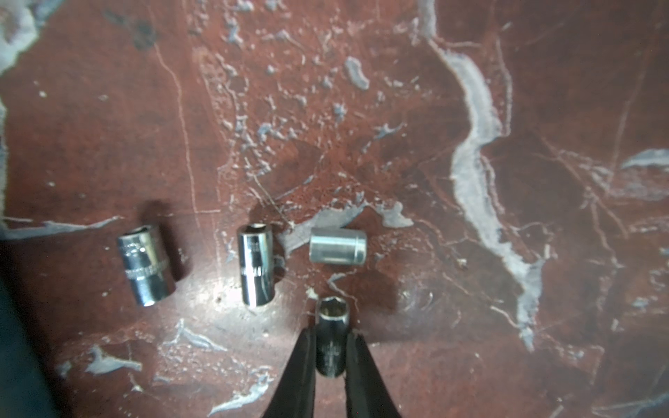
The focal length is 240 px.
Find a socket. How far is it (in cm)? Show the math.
Pixel: (331, 342)
Edges: (316, 337), (347, 337)
Size in pixels = 347 - 316 = 31 px
True size ~ 1.2 cm
Distance from the camera = focal length * true size / size in pixels = 240 * 1.2 / 31 = 9.3 cm
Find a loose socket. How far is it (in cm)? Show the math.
Pixel: (256, 264)
Edges: (239, 266), (273, 264)
Size in pixels = sqrt((273 - 239)**2 + (266 - 264)**2) = 34 px
True size ~ 1.1 cm
Distance from the camera = focal length * true size / size in pixels = 240 * 1.1 / 34 = 7.8 cm
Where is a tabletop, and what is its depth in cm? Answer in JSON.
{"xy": [398, 109], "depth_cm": 7.7}
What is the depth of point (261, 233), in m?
0.079
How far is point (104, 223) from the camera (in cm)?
8.9
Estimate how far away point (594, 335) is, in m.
0.096
